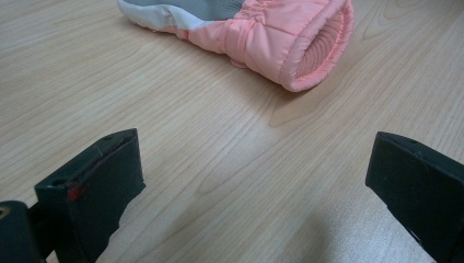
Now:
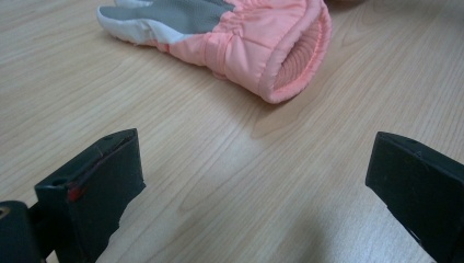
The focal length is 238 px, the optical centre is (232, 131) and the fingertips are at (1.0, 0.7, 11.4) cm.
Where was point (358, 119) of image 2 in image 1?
[378, 112]
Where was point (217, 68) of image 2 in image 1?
[236, 55]
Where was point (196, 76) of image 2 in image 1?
[214, 63]
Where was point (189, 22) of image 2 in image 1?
[210, 9]
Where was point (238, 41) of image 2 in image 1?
[260, 27]
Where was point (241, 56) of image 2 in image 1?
[263, 43]
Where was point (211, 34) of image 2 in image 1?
[233, 21]
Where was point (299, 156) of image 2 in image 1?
[318, 145]
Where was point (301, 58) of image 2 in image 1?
[322, 48]
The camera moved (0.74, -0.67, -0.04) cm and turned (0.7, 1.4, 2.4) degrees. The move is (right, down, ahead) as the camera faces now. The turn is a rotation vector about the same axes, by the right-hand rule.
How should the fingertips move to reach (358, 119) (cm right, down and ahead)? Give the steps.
In image 1: (378, 112)
Lens distortion: small
Corrected for the turn = (378, 112) rotated by (-0.7, -1.4, -2.4) degrees = (369, 109)
Shift in x = 369 - 358 = 11 px
Pixels from centre = 369 - 232 = 137 px
Depth = (focal length * move right - pixels from centre * move ahead) / shift = (238 * 0.74 - 137 * (-0.04)) / 11 = (176.12 - (-5.48)) / 11 = 181.6 / 11 = 16.5 cm
Right of the camera = (x - centre x) * depth / focal length = (358 - 232) * 16.5 / 238 = 8.7 cm
Down from the camera = (y - centre y) * depth / focal length = (119 - 131) * 16.5 / 238 = -0.8 cm
From the fingertips = (right, down, depth) - fingertips = (8.7, -0.8, 16.5) - (1.0, 0.7, 11.4) = (7.7, -1.5, 5.1) cm
Between the fingers? no
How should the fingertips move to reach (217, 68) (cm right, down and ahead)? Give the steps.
In image 1: (236, 55)
Lens distortion: small
Corrected for the turn = (236, 55) rotated by (-0.7, -1.4, -2.4) degrees = (227, 58)
Shift in x = 227 - 217 = 10 px
Pixels from centre = 227 - 232 = -5 px
Depth = (focal length * move right - pixels from centre * move ahead) / shift = (238 * 0.74 - (-5) * (-0.04)) / 10 = (176.12 - 0.2) / 10 = 175.92 / 10 = 17.6 cm
Right of the camera = (x - centre x) * depth / focal length = (217 - 232) * 17.6 / 238 = -1.1 cm
Down from the camera = (y - centre y) * depth / focal length = (68 - 131) * 17.6 / 238 = -4.7 cm
From the fingertips = (right, down, depth) - fingertips = (-1.1, -4.7, 17.6) - (1.0, 0.7, 11.4) = (-2.1, -5.4, 6.2) cm
Between the fingers? no
